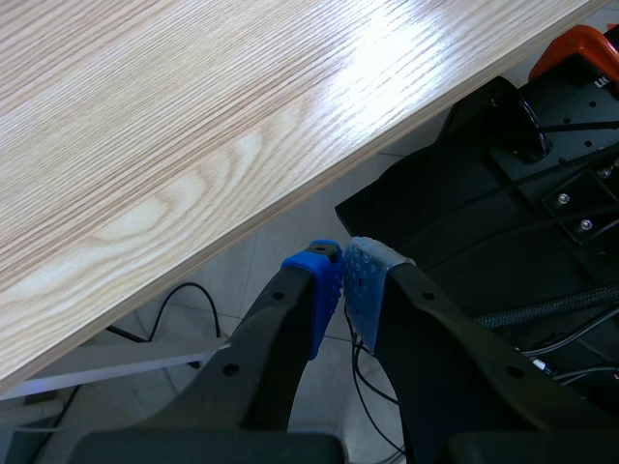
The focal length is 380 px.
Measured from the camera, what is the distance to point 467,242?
373 millimetres

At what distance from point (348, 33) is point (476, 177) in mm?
261

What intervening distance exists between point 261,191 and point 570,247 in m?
0.322

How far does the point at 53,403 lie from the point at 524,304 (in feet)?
3.603

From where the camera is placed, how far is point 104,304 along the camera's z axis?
164 mm

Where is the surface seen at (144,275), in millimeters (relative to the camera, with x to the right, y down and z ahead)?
(-73, 16, 164)

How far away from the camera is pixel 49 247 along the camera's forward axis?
0.571ft

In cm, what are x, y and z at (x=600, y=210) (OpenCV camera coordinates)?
(25.7, -2.7, 33.6)

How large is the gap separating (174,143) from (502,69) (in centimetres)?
15.3

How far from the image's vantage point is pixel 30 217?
0.587 feet

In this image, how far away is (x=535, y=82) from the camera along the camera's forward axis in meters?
0.387

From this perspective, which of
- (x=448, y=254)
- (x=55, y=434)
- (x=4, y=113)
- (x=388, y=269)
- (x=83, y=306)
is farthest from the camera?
(x=55, y=434)

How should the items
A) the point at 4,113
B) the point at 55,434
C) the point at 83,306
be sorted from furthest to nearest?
the point at 55,434, the point at 4,113, the point at 83,306

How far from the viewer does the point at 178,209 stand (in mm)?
169

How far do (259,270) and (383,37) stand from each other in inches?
31.74

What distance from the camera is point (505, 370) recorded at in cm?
6.5

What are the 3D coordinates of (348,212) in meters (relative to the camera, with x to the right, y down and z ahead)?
(0.040, -0.031, 0.426)

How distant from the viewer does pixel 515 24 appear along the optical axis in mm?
163

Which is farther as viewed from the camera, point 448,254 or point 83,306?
point 448,254

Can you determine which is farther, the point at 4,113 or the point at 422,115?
the point at 4,113

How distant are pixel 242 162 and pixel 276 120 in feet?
0.081

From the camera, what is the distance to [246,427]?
58 mm

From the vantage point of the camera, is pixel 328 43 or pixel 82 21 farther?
pixel 82 21
